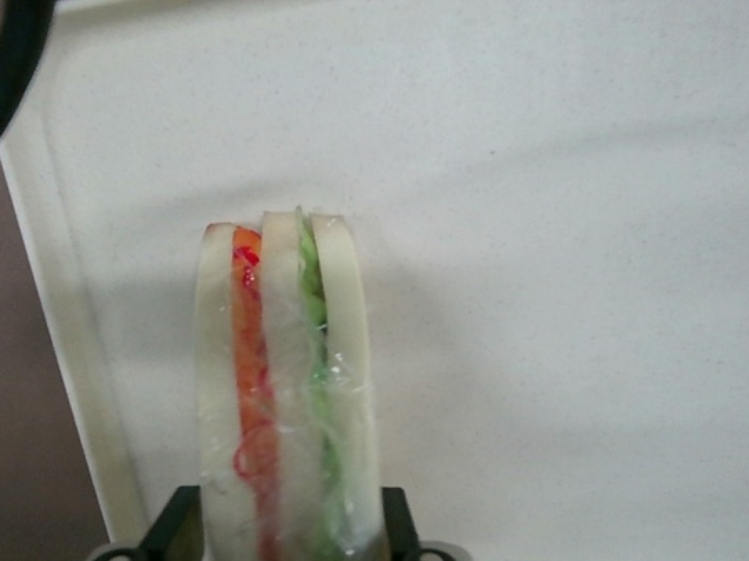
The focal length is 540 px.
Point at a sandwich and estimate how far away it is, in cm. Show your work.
Position in the image: (288, 442)
Edges: (197, 441), (375, 432)
Span in pixels = sqrt((375 - 197)^2 + (441 - 432)^2) = 178 px
Physical span ≈ 4.6 cm
Distance from the camera = focal length * physical span / span in pixels = 540 * 4.6 / 178 = 14.0 cm
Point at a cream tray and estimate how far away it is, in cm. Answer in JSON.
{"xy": [550, 277], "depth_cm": 17.8}
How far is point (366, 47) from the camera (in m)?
0.163
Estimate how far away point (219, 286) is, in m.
0.143
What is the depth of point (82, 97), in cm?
17.5
